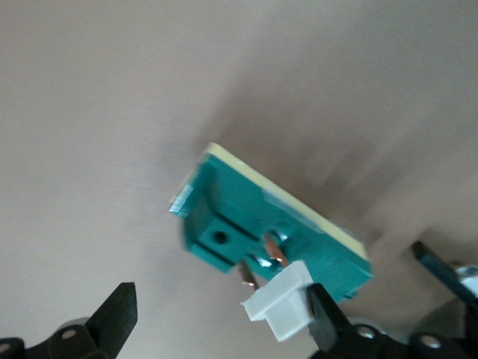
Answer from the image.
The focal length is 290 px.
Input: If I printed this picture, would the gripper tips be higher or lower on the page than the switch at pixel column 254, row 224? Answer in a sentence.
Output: In the picture, the gripper tips appear lower than the switch at pixel column 254, row 224.
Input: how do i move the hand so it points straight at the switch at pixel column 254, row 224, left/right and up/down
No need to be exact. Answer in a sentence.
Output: Getting the TCP in line with the switch at pixel column 254, row 224 takes 2 cm to the right and 4 cm up.
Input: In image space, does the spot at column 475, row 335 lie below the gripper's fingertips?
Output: Yes.
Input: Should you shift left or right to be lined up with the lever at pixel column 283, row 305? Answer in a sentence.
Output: Relative to the gripper, the lever at pixel column 283, row 305 is on the right.
